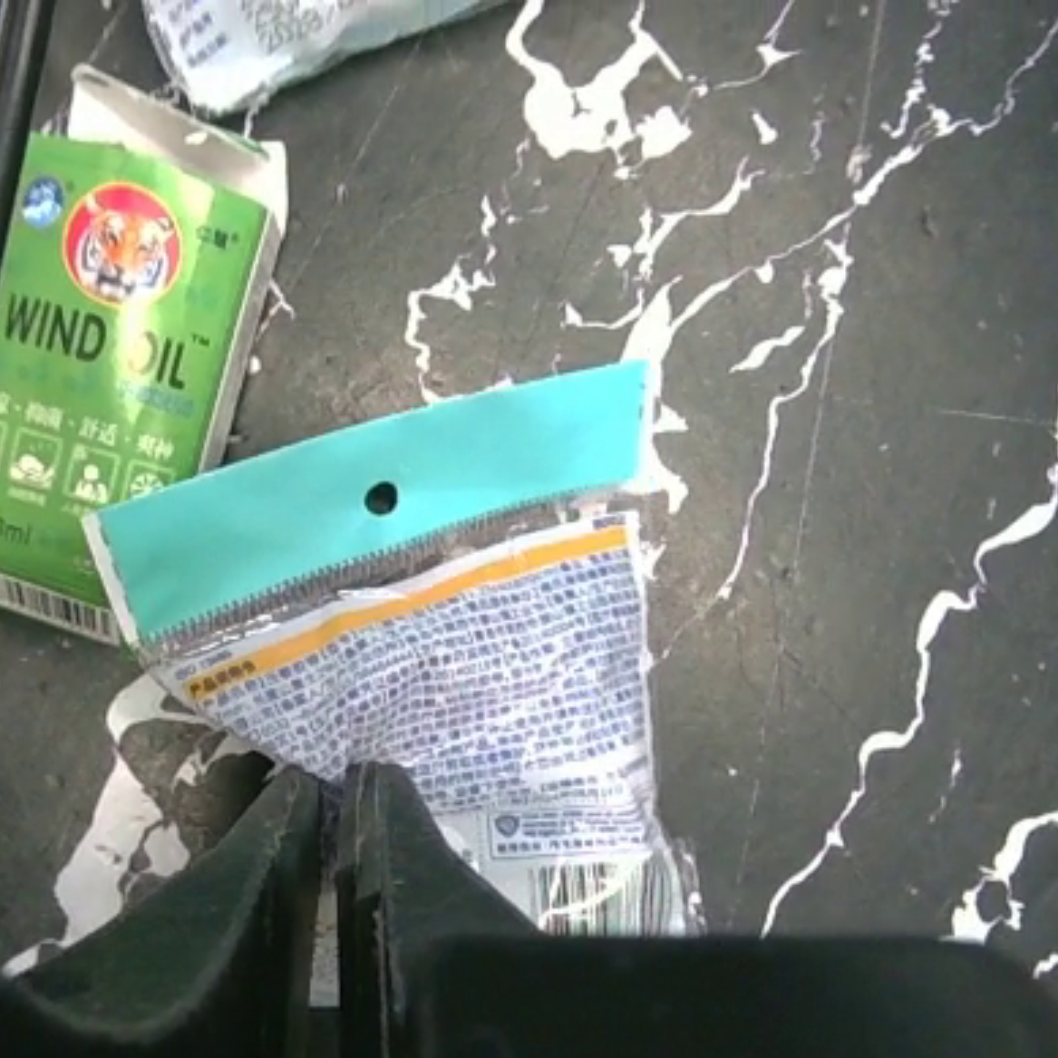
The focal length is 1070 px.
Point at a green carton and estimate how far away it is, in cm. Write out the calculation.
Location: (150, 216)
Edges: (40, 618), (175, 111)
Apparent span = sqrt((175 - 40)^2 + (618 - 111)^2) = 525 px
Real span ≈ 7.1 cm
Depth = focal length * real span / apparent span = 1070 * 7.1 / 525 = 14.5 cm
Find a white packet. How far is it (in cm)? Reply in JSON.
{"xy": [229, 53], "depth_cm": 14.6}
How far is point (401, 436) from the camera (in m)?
0.149
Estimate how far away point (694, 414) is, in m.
0.164
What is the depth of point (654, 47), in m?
0.157
